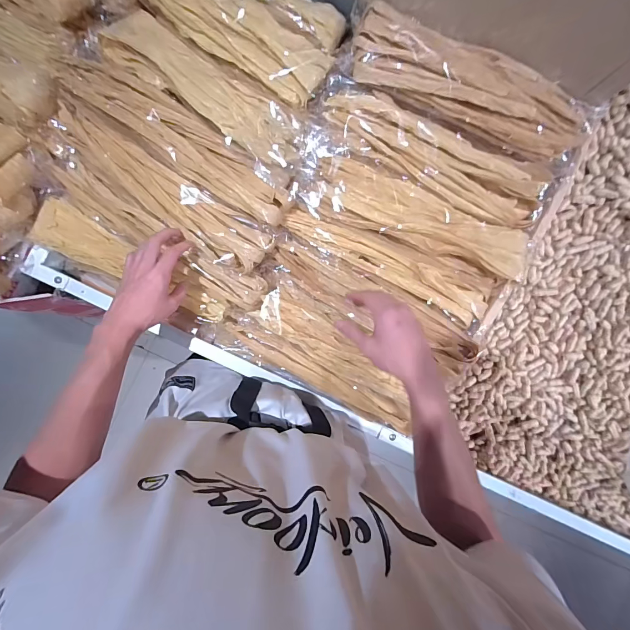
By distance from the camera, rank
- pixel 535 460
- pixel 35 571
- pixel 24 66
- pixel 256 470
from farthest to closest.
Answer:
pixel 535 460 > pixel 24 66 > pixel 256 470 > pixel 35 571

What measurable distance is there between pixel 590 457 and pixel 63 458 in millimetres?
947

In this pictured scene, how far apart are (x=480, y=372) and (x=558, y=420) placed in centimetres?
21.2

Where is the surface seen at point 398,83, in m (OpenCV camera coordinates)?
(0.118, -0.330, 0.508)

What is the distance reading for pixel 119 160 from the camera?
0.529 m

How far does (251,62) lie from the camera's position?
20.60 inches

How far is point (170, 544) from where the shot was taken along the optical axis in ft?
0.584

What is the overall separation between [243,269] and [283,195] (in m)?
0.127

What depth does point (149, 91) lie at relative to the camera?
51.9 cm

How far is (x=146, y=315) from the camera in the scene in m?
0.453

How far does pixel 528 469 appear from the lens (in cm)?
73.8

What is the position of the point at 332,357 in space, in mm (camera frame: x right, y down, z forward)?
(28, 71, 552)

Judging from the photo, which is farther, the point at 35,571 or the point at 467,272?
the point at 467,272

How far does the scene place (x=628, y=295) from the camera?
0.666 meters

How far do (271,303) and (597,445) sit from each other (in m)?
0.742

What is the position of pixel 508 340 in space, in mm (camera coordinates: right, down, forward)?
(373, 52, 673)

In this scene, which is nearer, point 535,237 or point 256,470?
point 256,470

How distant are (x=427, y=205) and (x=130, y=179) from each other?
18.11 inches

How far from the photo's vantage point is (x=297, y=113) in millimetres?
540

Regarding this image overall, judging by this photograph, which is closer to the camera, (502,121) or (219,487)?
(219,487)

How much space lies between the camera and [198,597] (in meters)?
0.159

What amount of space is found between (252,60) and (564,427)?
2.925ft

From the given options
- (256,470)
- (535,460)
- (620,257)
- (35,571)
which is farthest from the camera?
(535,460)
